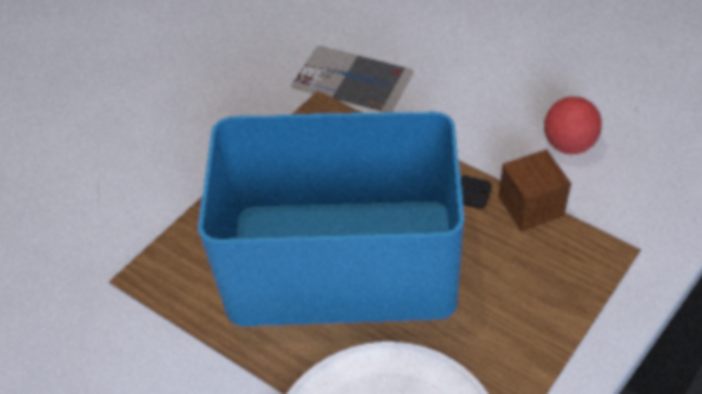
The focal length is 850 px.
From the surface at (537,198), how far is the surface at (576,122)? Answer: about 3.0in
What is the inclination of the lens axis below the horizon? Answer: about 49°
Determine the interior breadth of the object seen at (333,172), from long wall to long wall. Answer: about 3.7in
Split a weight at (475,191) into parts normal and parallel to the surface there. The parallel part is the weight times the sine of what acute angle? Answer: about 1°
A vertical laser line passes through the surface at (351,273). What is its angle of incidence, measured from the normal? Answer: about 90°
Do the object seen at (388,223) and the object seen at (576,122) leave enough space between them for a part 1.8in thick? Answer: yes
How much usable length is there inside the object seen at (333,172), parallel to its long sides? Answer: about 5.7in
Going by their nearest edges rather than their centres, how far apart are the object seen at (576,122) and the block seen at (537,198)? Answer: about 1.0in
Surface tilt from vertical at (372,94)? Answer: about 90°
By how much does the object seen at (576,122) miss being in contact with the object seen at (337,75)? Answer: about 4.7in
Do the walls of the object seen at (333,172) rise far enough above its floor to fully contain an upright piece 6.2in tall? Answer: no
